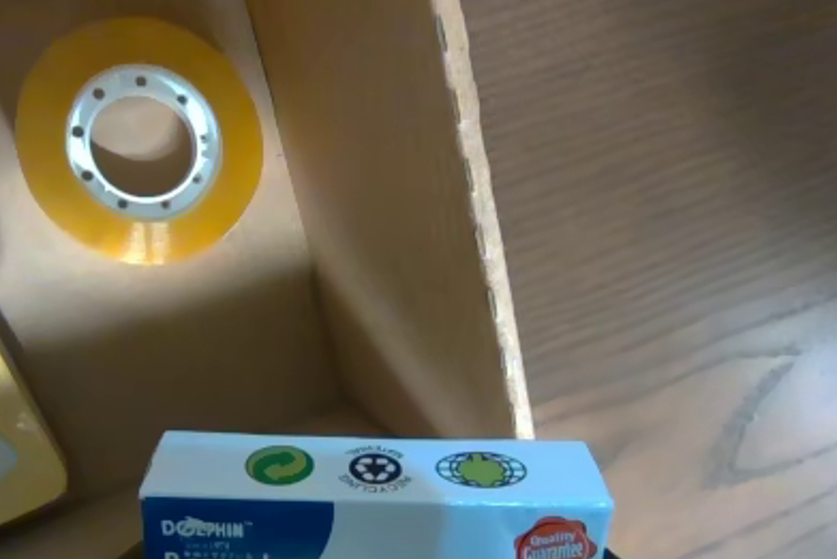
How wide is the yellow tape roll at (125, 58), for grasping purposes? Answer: approx. 5.6 cm
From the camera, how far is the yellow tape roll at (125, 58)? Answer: approx. 15.7 cm
